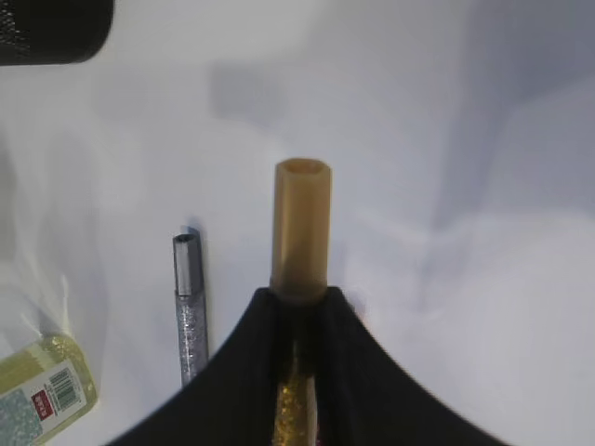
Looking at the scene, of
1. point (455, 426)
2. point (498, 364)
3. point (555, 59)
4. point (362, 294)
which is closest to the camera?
point (455, 426)

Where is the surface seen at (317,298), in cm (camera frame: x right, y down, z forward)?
(0.4, 2.2, 10.6)

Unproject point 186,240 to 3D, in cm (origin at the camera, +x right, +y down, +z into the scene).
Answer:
(-5.7, 1.8, 22.9)

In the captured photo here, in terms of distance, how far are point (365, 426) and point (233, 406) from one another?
0.064 ft

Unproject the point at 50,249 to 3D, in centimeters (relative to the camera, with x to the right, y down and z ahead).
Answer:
(-17.1, 3.0, 31.5)

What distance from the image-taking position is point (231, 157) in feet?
0.69

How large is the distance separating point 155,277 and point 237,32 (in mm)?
147

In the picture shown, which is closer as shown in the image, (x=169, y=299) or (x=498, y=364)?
(x=498, y=364)

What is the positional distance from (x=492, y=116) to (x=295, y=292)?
0.09 metres

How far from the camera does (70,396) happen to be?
0.32 m

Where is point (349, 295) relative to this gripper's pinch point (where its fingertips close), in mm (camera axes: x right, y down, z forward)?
(23, 14, 76)

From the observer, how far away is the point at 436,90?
154 millimetres

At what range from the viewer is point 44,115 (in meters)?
0.28

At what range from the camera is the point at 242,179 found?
210mm

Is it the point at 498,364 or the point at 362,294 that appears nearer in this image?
the point at 498,364

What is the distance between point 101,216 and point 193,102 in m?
0.11

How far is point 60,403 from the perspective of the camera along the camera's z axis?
0.31 meters

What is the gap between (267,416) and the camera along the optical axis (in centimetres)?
8.1

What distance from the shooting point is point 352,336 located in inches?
3.57

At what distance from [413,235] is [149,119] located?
5.59 inches

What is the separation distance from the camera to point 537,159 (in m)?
0.14

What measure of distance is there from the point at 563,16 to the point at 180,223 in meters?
0.19

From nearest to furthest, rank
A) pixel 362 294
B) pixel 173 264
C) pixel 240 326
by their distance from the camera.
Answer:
pixel 240 326 < pixel 362 294 < pixel 173 264

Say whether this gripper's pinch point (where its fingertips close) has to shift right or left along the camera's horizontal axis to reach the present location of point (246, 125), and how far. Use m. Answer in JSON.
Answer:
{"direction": "left", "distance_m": 0.022}

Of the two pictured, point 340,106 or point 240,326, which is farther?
point 340,106

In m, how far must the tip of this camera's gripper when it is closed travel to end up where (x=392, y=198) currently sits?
0.07

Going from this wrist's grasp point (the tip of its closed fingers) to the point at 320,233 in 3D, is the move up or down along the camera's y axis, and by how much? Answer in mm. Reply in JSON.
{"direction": "up", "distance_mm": 19}
